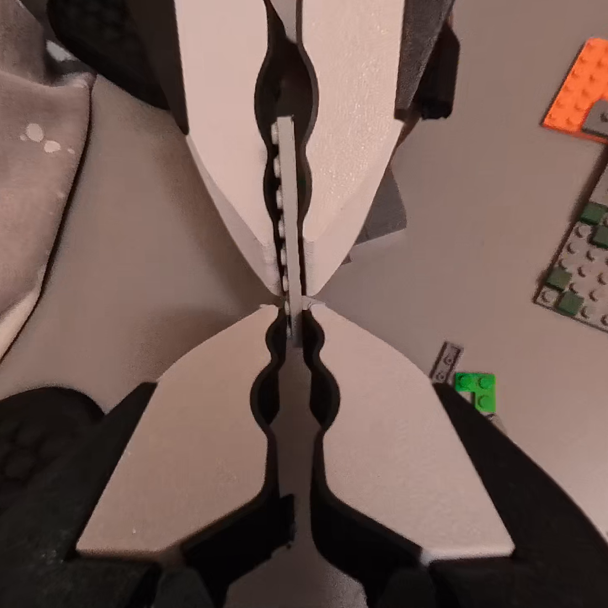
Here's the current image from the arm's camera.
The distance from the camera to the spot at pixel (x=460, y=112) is 234 millimetres.
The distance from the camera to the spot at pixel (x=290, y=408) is 209 millimetres.
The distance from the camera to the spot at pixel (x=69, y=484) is 70 millimetres.
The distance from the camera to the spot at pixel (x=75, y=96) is 282 millimetres.
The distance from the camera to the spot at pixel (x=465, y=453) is 77 millimetres.
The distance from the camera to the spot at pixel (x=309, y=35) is 124 millimetres.
